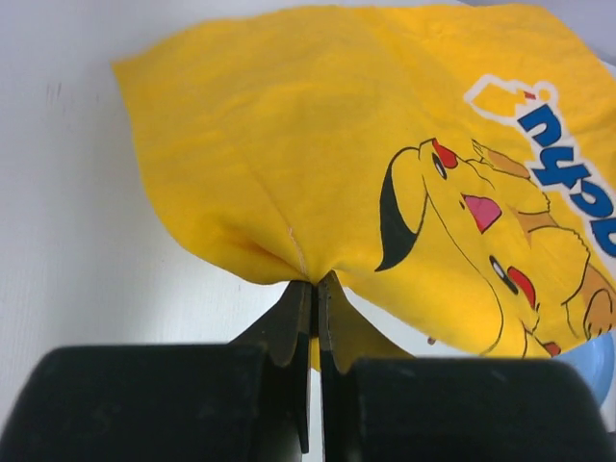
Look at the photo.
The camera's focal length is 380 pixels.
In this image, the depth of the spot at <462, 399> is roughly 0.031 m.
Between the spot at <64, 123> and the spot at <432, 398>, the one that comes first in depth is the spot at <432, 398>.
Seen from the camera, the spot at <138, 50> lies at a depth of 0.357 m.
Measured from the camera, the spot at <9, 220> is 0.326 m away.
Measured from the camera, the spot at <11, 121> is 0.326 m away.
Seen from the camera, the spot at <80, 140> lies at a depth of 0.346 m.
